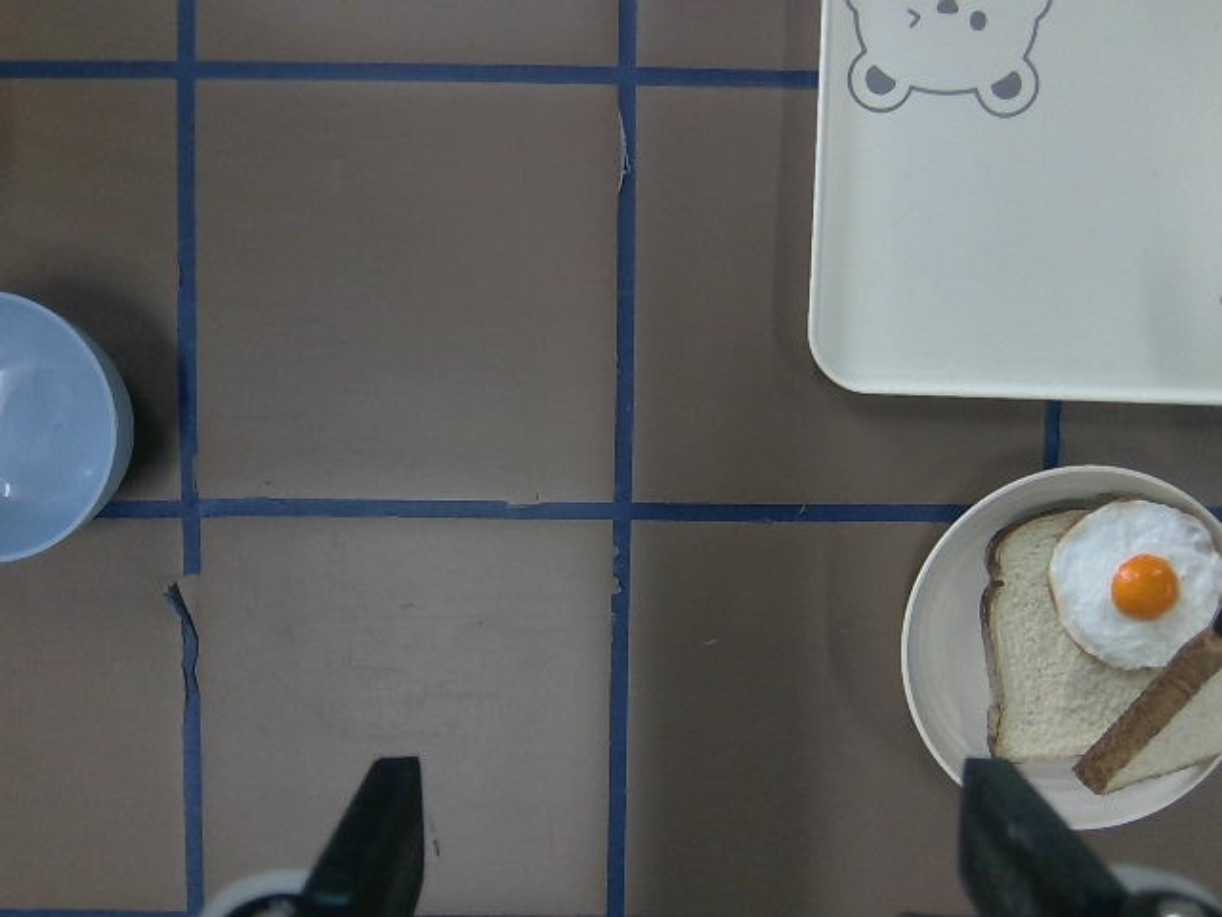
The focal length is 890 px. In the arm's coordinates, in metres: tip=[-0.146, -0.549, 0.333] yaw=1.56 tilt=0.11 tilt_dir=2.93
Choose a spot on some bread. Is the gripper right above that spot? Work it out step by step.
Bread: at (1169, 730)
Where the gripper would land: (631, 560)
Gap right in the picture ≈ 0.277 m
Gap up in the picture ≈ -0.093 m
Picture right, in the arm's axes = (cos(yaw), sin(yaw)) = (cos(1.56), sin(1.56)) = (0.011, 1.000)
Picture up, in the arm's axes = (-sin(yaw), cos(yaw)) = (-1.000, 0.011)
Move = gap right * picture right + gap up * picture up = 0.277 * (0.011, 1.000) + (-0.093) * (-1.000, 0.011) = (0.096, 0.276) m
New position = tip + move = (-0.146, -0.549) + (0.096, 0.276) = (-0.050, -0.273) m
Distance to move = sqrt(0.096^2 + 0.276^2) = 0.292 m
Lined up (within 0.02 m)? 0.292 >= 0.02, so no
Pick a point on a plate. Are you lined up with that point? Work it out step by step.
Plate: at (944, 648)
Where the gripper would land: (631, 560)
Gap right in the picture ≈ 0.172 m
Gap up in the picture ≈ -0.053 m
Picture right, in the arm's axes = (cos(yaw), sin(yaw)) = (cos(1.56), sin(1.56)) = (0.011, 1.000)
Picture up, in the arm's axes = (-sin(yaw), cos(yaw)) = (-1.000, 0.011)
Move = gap right * picture right + gap up * picture up = 0.172 * (0.011, 1.000) + (-0.053) * (-1.000, 0.011) = (0.055, 0.171) m
New position = tip + move = (-0.146, -0.549) + (0.055, 0.171) = (-0.091, -0.378) m
Distance to move = sqrt(0.055^2 + 0.171^2) = 0.180 m
Lined up (within 0.02 m)? 0.180 >= 0.02, so no
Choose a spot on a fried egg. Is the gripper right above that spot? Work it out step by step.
Fried egg: at (1135, 572)
Where the gripper would land: (631, 560)
Gap right in the picture ≈ 0.266 m
Gap up in the picture ≈ -0.010 m
Picture right, in the arm's axes = (cos(yaw), sin(yaw)) = (cos(1.56), sin(1.56)) = (0.011, 1.000)
Picture up, in the arm's axes = (-sin(yaw), cos(yaw)) = (-1.000, 0.011)
Move = gap right * picture right + gap up * picture up = 0.266 * (0.011, 1.000) + (-0.010) * (-1.000, 0.011) = (0.013, 0.266) m
New position = tip + move = (-0.146, -0.549) + (0.013, 0.266) = (-0.133, -0.283) m
Distance to move = sqrt(0.013^2 + 0.266^2) = 0.266 m
Lined up (within 0.02 m)? 0.266 >= 0.02, so no
